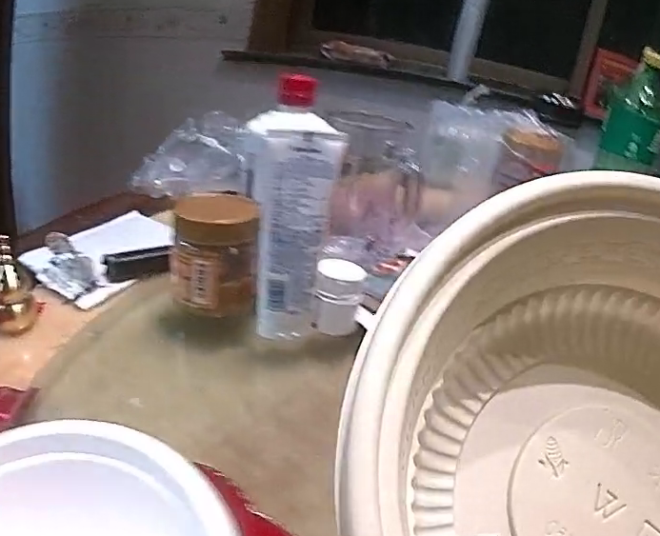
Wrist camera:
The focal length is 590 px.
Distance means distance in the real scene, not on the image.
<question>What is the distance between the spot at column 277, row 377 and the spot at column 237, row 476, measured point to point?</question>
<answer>0.109 meters</answer>
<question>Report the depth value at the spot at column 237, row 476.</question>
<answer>0.343 meters</answer>
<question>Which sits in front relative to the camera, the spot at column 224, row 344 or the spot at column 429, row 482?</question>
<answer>the spot at column 429, row 482</answer>
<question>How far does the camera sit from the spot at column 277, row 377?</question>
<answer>0.440 meters</answer>
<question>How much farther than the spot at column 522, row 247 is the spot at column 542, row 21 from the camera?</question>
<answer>1.411 meters</answer>
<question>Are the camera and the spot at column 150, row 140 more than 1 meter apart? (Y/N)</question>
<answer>Y</answer>
